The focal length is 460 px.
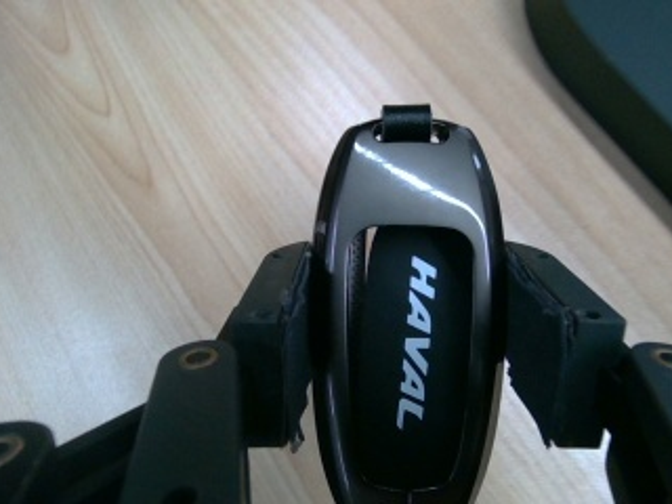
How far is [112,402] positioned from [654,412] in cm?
18.0

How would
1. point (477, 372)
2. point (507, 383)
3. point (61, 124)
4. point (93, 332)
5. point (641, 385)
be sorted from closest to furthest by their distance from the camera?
point (641, 385) < point (477, 372) < point (507, 383) < point (93, 332) < point (61, 124)

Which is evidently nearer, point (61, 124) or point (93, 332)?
point (93, 332)

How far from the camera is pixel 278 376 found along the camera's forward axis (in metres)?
0.069

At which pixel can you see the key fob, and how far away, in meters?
(410, 337), 0.082 meters

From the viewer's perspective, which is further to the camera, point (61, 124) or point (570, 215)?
point (61, 124)

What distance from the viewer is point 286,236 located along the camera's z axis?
18.6cm

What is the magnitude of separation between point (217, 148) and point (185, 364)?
5.75 inches

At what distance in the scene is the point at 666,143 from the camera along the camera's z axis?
0.158m

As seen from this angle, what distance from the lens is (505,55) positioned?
193mm

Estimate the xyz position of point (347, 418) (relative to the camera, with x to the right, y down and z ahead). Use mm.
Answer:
(2, 30, 82)

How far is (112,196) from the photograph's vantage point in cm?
19.7

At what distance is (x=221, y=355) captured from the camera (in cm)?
6.7

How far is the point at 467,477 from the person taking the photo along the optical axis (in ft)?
0.263

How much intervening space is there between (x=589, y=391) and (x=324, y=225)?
0.165 feet

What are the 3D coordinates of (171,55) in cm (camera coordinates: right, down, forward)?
(-7.3, -8.8, 20.9)

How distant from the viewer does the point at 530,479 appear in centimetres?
15.8

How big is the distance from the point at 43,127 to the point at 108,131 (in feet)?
0.097
